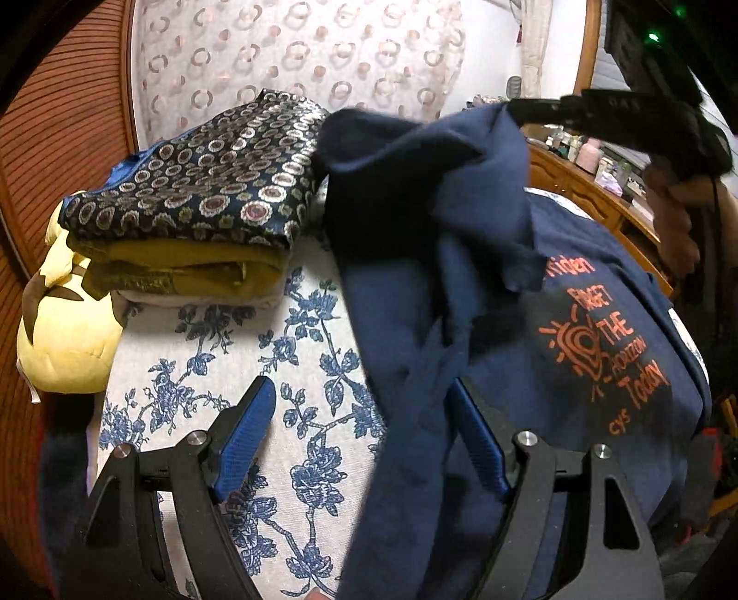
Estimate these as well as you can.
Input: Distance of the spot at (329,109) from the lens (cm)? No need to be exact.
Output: 157 centimetres
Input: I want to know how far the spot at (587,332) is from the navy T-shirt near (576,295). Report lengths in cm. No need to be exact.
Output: 5 centimetres
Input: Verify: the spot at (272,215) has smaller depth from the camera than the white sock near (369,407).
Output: not in the image
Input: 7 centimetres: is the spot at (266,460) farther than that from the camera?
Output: yes
